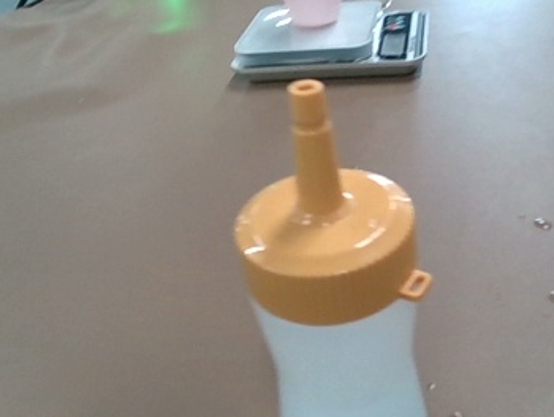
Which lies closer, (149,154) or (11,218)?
(11,218)

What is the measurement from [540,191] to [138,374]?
0.978ft

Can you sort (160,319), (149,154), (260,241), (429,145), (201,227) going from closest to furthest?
1. (260,241)
2. (160,319)
3. (201,227)
4. (429,145)
5. (149,154)

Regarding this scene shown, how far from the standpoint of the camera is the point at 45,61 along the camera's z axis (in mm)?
814

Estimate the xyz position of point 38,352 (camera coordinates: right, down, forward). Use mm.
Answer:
(-143, 87, 378)

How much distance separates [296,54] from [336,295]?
493mm

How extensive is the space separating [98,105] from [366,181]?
53.7cm

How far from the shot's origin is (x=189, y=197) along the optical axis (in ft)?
1.62

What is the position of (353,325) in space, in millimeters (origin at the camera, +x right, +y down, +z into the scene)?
(21, 33, 169)

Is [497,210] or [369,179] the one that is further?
[497,210]

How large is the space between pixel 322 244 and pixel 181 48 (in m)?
0.66

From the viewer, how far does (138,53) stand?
0.79 m

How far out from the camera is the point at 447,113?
21.30 inches

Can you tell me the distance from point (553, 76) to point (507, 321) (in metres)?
0.33

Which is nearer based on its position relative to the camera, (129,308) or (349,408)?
(349,408)

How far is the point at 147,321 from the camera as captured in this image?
1.265ft

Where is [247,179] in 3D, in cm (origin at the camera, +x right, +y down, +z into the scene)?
(-2.3, -2.3, 50.2)

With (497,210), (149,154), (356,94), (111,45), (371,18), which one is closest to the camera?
(497,210)

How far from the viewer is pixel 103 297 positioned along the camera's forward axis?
0.41m

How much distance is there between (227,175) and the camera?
512mm

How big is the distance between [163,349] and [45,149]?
1.036 ft

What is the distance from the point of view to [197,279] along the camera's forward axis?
0.41 m

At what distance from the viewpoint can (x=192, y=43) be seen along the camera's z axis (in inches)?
30.94
